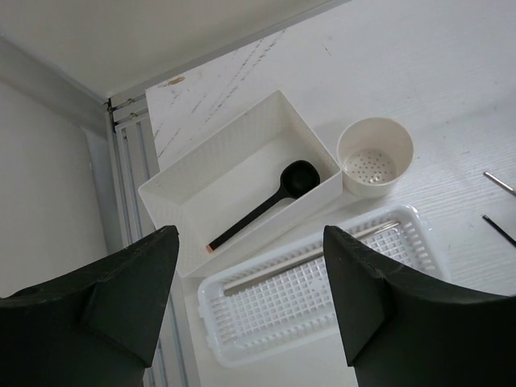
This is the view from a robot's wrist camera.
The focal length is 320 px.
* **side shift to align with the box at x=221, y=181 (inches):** left: 1.9
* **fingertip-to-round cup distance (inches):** 11.7
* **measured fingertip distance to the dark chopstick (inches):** 13.1
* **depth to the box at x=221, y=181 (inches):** 17.3
